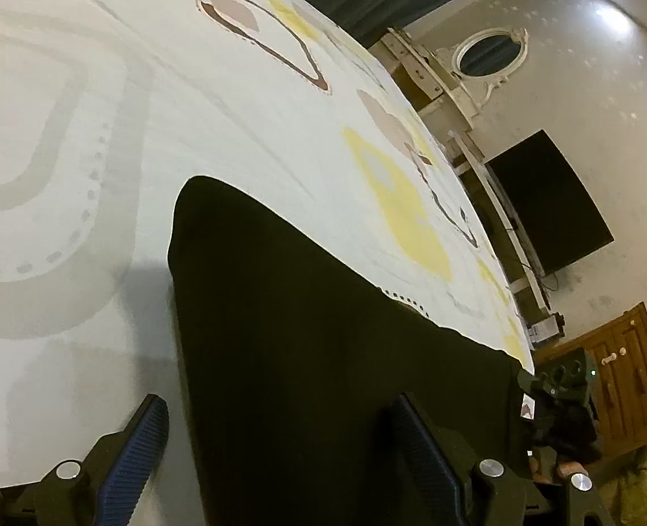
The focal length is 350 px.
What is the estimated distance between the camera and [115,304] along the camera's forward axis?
114 mm

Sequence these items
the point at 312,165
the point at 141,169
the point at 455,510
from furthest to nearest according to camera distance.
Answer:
the point at 312,165
the point at 141,169
the point at 455,510

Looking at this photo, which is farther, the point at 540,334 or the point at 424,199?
the point at 540,334

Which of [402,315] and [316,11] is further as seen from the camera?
[316,11]

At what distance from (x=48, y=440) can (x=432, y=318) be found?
340 millimetres

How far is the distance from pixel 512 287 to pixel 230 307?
1883 millimetres

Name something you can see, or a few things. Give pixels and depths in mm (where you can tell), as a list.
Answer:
- black pants (305, 337): 122 mm
- dark screen (549, 201): 1716 mm
- wooden cabinet (628, 376)

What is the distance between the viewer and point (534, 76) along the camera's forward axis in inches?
80.94

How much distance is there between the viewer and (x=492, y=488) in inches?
2.38

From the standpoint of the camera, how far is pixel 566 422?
0.849 ft

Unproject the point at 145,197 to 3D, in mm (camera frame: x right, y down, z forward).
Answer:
(-84, -34, 149)

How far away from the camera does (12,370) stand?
0.072 meters

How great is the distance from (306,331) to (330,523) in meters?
0.069

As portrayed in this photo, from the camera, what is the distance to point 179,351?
0.410 ft

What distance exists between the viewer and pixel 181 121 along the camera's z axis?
19.7 cm

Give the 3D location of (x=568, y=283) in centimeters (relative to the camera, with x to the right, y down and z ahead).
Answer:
(145.9, 6.9, 168.1)

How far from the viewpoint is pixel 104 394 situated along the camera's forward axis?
0.308 ft
